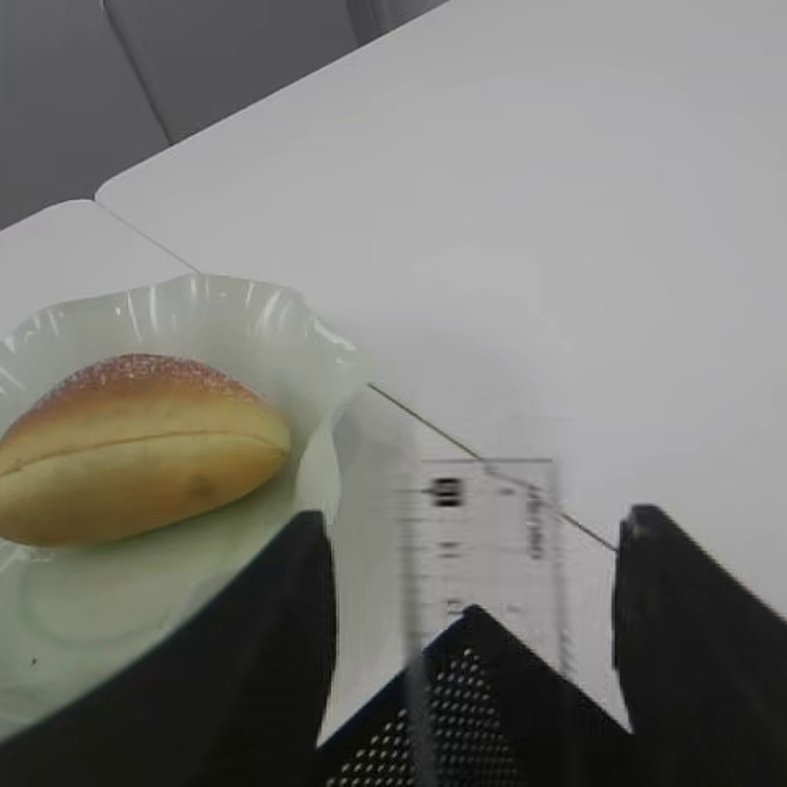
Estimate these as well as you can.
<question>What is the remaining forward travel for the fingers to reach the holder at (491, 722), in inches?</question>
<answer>0.8 inches</answer>
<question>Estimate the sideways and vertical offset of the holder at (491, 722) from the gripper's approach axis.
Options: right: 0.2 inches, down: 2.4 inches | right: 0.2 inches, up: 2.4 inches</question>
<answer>right: 0.2 inches, down: 2.4 inches</answer>
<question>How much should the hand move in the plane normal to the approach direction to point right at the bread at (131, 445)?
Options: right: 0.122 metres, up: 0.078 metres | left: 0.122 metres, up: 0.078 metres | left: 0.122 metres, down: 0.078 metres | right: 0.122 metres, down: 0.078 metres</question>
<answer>left: 0.122 metres, down: 0.078 metres</answer>
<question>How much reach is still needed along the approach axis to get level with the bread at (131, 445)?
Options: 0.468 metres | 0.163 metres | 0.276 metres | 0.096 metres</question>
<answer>0.163 metres</answer>
